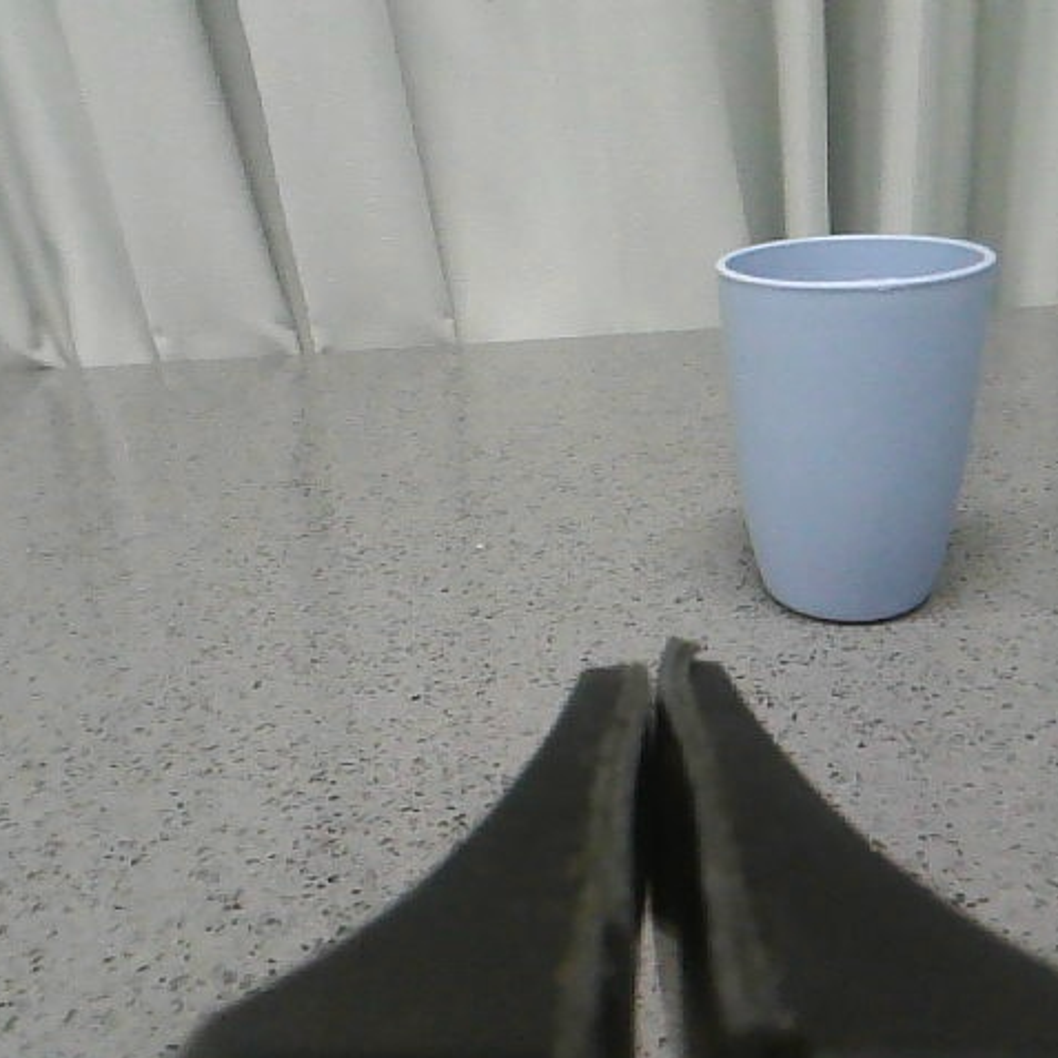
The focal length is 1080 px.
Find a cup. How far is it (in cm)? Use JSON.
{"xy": [852, 333], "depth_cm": 27.9}
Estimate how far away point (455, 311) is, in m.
0.680
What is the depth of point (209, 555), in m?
0.399
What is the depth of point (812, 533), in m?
0.314
